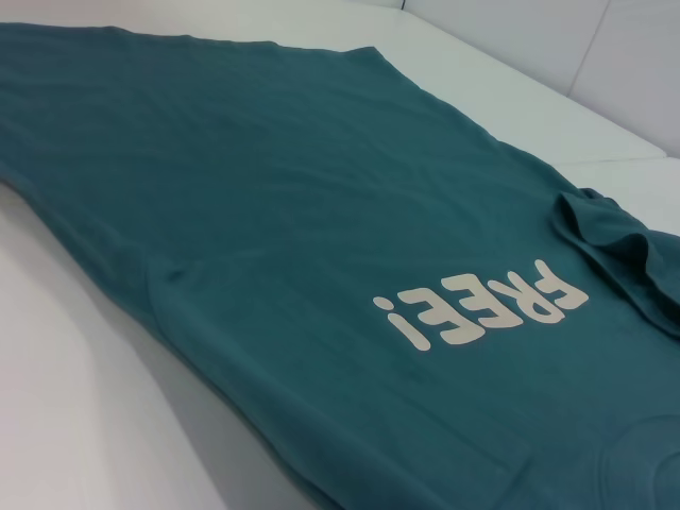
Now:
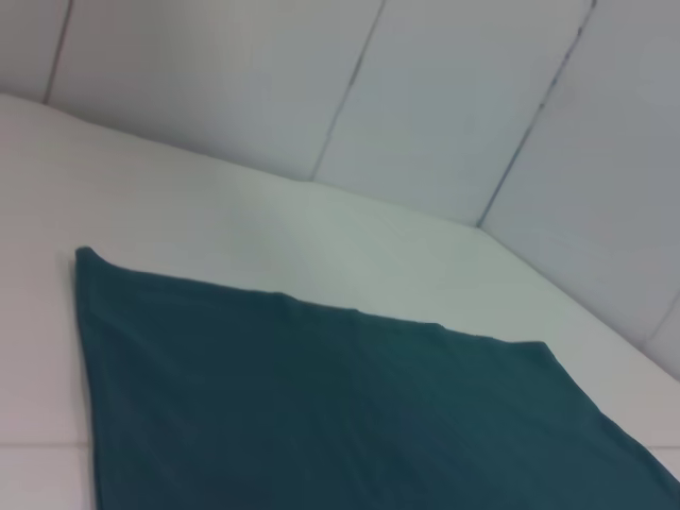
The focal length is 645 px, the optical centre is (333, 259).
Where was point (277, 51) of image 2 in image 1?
out of view
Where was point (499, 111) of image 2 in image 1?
out of view
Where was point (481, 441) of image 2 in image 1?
[403, 173]
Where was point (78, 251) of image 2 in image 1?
out of view
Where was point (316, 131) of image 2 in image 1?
out of view
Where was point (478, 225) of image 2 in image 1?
[402, 7]
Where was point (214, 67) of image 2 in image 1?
out of view
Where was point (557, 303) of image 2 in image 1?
[483, 66]
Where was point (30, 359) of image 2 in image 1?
out of view
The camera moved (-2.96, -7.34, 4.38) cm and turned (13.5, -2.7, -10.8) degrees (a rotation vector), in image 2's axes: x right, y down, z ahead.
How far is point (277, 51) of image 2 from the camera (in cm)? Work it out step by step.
In image 1: out of view, so can't triangulate
Depth by eye: about 91.4 cm
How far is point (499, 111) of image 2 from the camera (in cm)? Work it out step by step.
In image 1: out of view, so can't triangulate
Depth by eye: about 114.0 cm
